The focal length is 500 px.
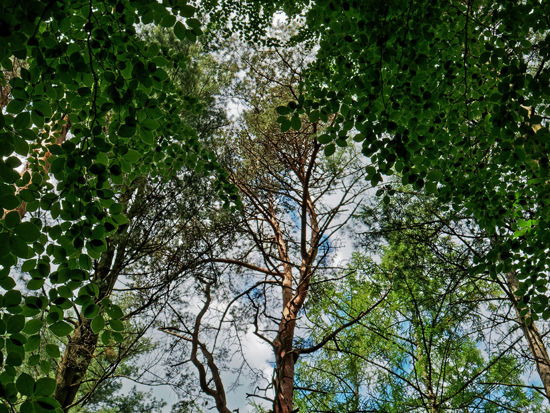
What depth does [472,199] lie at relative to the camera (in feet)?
12.8

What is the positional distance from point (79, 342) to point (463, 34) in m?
6.36

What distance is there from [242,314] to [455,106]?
17.2 feet

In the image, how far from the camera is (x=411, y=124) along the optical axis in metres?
3.26

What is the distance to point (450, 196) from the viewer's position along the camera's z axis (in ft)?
12.6

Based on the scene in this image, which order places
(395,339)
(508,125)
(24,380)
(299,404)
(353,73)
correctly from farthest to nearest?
(299,404) → (395,339) → (353,73) → (508,125) → (24,380)

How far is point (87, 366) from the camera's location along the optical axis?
23.7 feet

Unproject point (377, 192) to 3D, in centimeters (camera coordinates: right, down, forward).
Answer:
(66, -9, 315)

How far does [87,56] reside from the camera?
226 cm

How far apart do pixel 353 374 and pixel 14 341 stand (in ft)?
30.3

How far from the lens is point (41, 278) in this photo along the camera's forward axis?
75.6 inches

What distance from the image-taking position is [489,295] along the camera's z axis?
8.15 metres

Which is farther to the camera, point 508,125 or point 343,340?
point 343,340

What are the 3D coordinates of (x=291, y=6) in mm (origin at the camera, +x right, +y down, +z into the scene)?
(120, -1377, 3443)

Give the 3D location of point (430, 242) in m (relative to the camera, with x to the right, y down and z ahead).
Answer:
(2.16, 0.50, 6.83)

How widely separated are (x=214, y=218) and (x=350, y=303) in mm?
2825

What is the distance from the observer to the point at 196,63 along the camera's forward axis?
9.88 m

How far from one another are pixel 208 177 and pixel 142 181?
164 centimetres

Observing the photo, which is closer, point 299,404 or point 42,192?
point 42,192

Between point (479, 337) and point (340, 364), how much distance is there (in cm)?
414

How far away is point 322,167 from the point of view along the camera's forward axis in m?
9.13

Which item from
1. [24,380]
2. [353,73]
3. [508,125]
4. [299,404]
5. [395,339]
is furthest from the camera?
[299,404]

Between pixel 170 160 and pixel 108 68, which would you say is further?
pixel 170 160
